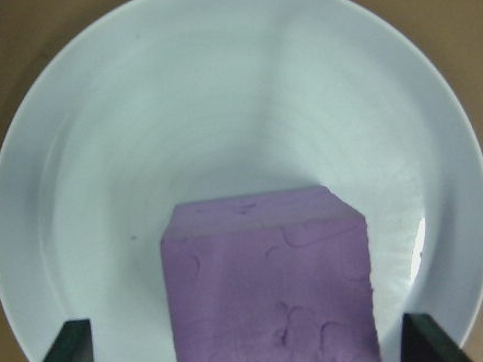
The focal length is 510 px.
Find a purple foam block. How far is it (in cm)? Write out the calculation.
Location: (267, 270)
Edge pixels: (171, 318), (371, 294)
Size in pixels = √((371 − 171)² + (318 − 294)²) = 201 px
Physical size ≈ 5.8 cm
Distance = focal length × physical size / size in pixels = 510 × 5.8 / 201 = 14.7 cm
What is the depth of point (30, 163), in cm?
19.8
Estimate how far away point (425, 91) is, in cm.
19.7
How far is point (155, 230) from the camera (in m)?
0.207
